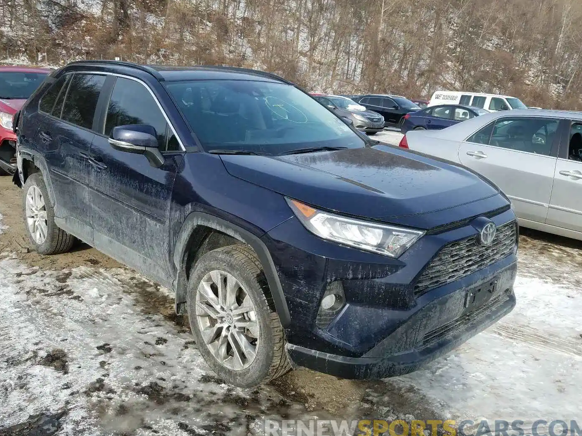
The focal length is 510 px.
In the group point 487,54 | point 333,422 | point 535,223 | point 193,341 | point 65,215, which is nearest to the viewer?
point 333,422

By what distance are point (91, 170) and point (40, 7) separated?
46857 mm

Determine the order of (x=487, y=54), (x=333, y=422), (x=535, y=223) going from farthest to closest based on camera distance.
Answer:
1. (x=487, y=54)
2. (x=535, y=223)
3. (x=333, y=422)

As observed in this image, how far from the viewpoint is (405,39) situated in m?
48.6

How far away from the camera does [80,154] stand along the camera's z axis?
3.86 meters

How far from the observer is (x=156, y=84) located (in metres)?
3.42

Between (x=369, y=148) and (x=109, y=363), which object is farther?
(x=369, y=148)

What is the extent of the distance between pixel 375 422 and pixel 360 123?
16.3 metres

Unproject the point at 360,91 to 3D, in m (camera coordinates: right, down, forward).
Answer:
(6.17, -11.25, 44.94)

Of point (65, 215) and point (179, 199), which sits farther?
point (65, 215)

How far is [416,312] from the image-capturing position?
245 cm

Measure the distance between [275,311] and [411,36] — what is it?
51063 millimetres

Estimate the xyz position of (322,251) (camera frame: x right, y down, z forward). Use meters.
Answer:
(0.14, 0.16, 2.38)

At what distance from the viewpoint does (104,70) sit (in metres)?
3.97

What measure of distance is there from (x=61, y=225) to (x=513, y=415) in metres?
3.68

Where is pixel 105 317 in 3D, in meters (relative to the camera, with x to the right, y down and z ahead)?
(-1.33, 0.72, 3.61)

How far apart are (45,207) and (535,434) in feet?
13.4

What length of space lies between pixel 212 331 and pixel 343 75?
4551cm

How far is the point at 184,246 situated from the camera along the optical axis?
3.00 m

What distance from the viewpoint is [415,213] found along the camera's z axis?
2.52 meters

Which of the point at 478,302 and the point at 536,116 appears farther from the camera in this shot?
the point at 536,116

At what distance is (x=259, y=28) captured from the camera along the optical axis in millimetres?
47082

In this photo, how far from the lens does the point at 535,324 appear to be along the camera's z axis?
3850 millimetres
